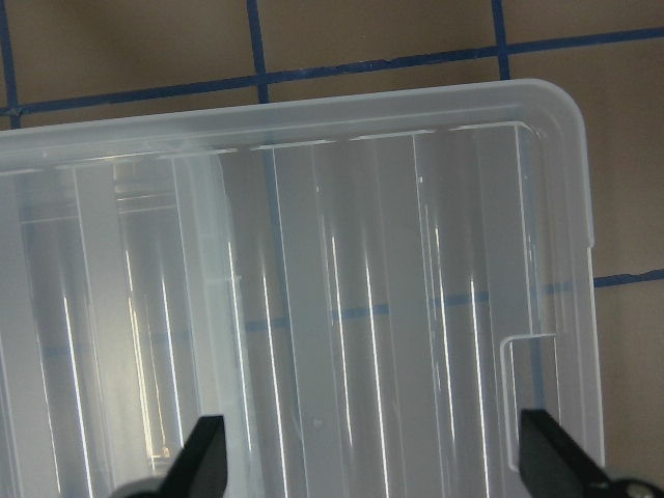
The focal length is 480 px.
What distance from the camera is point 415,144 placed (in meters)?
0.473

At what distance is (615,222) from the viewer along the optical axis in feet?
1.583

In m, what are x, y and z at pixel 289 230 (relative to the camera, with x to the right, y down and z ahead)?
(-0.043, -0.018, 0.475)

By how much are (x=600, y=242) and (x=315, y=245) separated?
0.285 m

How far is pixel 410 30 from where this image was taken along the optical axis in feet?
1.533

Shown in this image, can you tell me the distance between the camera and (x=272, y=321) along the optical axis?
1.570 ft

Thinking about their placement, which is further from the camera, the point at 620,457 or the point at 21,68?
the point at 620,457

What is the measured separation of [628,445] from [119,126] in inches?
21.72

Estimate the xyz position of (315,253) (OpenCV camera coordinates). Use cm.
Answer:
(-1.8, 0.5, 47.7)

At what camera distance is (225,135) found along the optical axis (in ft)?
0.966

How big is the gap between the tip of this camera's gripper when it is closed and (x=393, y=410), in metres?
0.347

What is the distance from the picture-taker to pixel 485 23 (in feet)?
1.539

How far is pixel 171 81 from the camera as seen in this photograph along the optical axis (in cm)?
46.5

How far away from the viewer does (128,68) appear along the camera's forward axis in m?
0.463

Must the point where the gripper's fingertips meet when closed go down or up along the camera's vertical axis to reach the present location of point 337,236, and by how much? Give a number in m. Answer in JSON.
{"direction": "up", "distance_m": 0.071}

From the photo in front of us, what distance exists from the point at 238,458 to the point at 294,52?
1.319 feet

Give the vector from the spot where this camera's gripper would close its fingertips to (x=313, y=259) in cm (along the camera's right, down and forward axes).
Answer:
(-3.2, -4.7, 31.7)

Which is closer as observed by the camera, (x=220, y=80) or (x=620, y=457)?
(x=220, y=80)

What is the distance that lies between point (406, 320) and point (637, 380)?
0.810 ft

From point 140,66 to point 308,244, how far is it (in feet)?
0.770

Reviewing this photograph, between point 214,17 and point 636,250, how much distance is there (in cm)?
47.6

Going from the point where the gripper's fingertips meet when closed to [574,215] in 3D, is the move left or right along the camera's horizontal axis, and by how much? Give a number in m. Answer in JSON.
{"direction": "right", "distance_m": 0.132}

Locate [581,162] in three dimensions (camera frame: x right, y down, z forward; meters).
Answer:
(0.145, -0.051, 0.283)

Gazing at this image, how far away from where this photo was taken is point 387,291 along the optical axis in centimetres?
48.1
